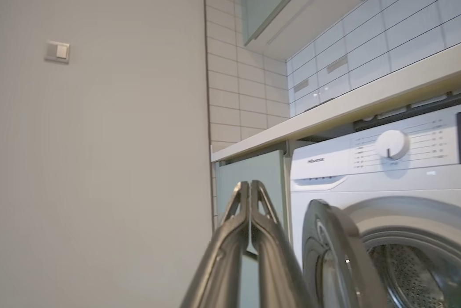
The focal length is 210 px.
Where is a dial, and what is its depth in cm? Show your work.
Pixel: (393, 140)
Edges: (378, 137), (407, 152)
Size in the image = √((407 - 378)² + (152 - 137)²) = 33 px
True size ≈ 5.7 cm
Distance from the camera = focal length × true size / size in the image = 210 × 5.7 / 33 = 36.3 cm
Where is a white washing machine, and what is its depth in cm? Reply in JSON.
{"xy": [421, 182], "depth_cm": 33.9}
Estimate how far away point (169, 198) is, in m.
1.05
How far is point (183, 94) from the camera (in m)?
1.14
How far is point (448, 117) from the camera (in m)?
0.32
